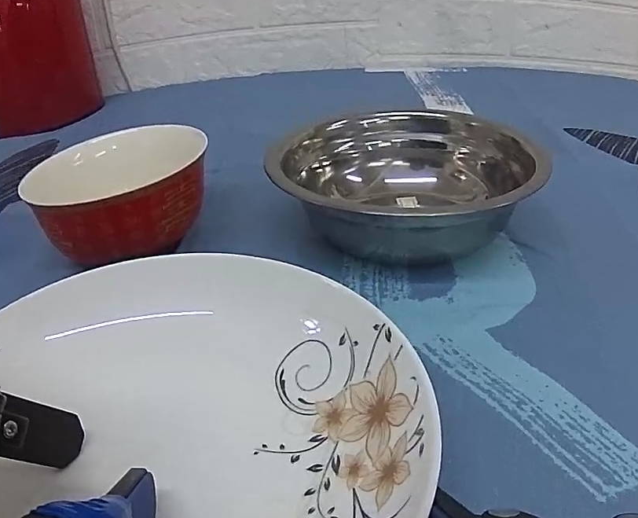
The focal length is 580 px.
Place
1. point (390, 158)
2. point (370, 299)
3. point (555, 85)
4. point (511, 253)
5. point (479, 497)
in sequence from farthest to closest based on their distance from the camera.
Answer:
point (555, 85) > point (390, 158) > point (511, 253) > point (370, 299) > point (479, 497)

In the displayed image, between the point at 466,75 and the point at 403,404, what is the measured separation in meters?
0.555

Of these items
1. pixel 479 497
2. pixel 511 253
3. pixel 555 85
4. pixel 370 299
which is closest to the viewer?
pixel 479 497

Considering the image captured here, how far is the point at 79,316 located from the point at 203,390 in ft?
0.180

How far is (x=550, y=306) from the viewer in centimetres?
25.7

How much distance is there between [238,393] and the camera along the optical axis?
7.11 inches

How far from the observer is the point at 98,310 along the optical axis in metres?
0.199

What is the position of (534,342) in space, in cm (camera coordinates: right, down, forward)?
(9.2, 3.3, 23.6)

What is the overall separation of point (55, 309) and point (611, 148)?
41.5 centimetres

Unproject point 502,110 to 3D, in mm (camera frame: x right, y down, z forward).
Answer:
(167, -138, 507)

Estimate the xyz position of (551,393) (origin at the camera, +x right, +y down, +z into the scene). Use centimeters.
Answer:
(9.1, 4.9, 21.0)

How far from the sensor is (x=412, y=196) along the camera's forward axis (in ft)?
1.081

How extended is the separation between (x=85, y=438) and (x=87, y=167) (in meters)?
0.218

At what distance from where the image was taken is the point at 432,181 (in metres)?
0.328

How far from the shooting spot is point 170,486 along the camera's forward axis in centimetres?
15.8

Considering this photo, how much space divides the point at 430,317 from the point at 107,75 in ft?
1.973

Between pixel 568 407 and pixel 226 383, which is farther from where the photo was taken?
pixel 568 407

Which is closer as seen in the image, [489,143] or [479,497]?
[479,497]

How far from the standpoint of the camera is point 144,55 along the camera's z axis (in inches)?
26.75

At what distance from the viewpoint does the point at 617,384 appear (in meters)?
0.210

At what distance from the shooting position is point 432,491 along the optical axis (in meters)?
0.114

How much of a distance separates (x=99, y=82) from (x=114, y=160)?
415 mm

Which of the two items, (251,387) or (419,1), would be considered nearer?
(251,387)
